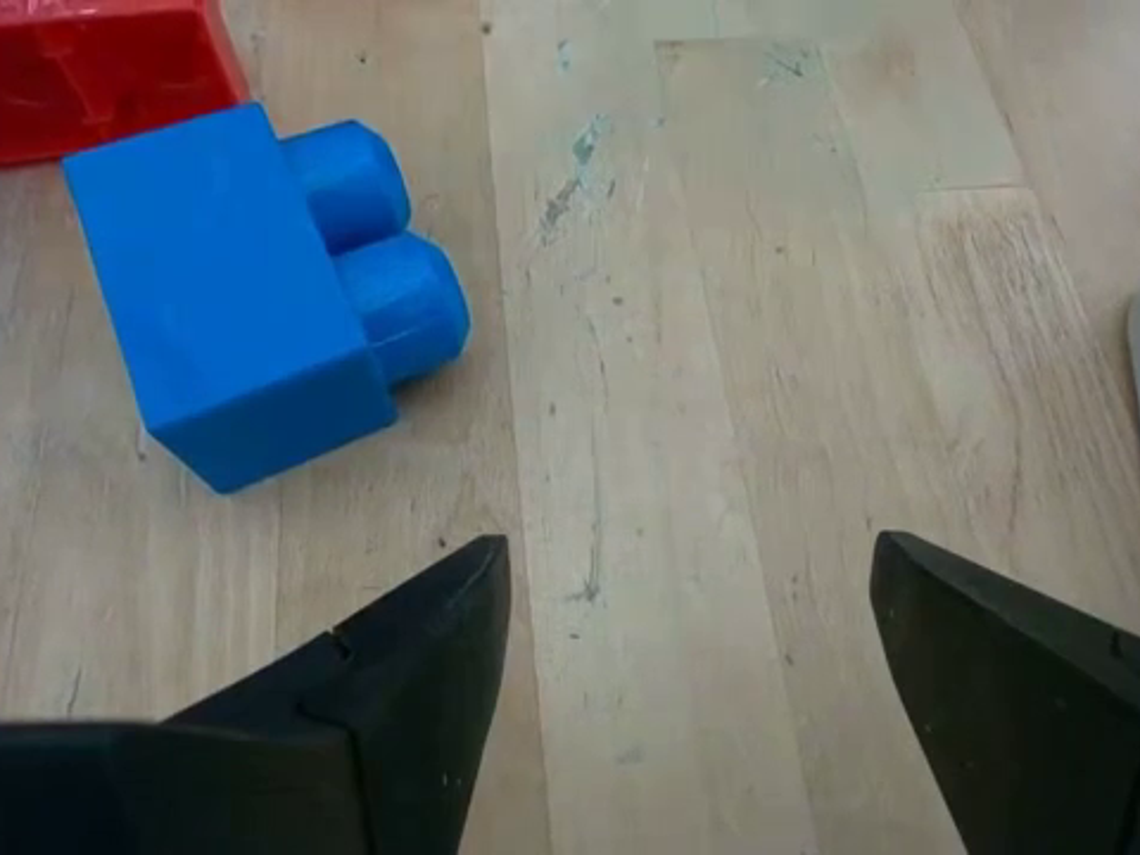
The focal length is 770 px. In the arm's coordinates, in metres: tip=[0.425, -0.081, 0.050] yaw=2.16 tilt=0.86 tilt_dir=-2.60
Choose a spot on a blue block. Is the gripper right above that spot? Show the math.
Blue block: pixel (286, 307)
Spot straight below the gripper: (654, 634)
Error right in the picture ≈ -0.068 m
Error up in the picture ≈ 0.046 m
Picture right, in the arm's axes = (cos(yaw), sin(yaw)) = (cos(2.16), sin(2.16)) = (-0.556, 0.831)
Picture up, in the arm's axes = (-sin(yaw), cos(yaw)) = (-0.831, -0.556)
Move = error right · picture right + error up · picture up = -0.068 · (-0.556, 0.831) + 0.046 · (-0.831, -0.556) = (0.000, -0.082) m
Goal = tip + move = (0.425, -0.081) + (0.000, -0.082) = (0.425, -0.163) m
Length of the move = √(0.000² + (-0.082)²) = 0.082 m
Lined up (within 0.02 m)? 0.082 ≥ 0.02, so no
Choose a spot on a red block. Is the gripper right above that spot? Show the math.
Red block: pixel (36, 79)
Spot straight below the gripper: (654, 634)
Error right in the picture ≈ -0.135 m
Error up in the picture ≈ 0.107 m
Picture right, in the arm's axes = (cos(yaw), sin(yaw)) = (cos(2.16), sin(2.16)) = (-0.556, 0.831)
Picture up, in the arm's axes = (-sin(yaw), cos(yaw)) = (-0.831, -0.556)
Move = error right · picture right + error up · picture up = -0.135 · (-0.556, 0.831) + 0.107 · (-0.831, -0.556) = (-0.014, -0.172) m
Goal = tip + move = (0.425, -0.081) + (-0.014, -0.172) = (0.411, -0.253) m
Length of the move = √((-0.014)² + (-0.172)²) = 0.173 m
Lined up (within 0.02 m)? 0.173 ≥ 0.02, so no
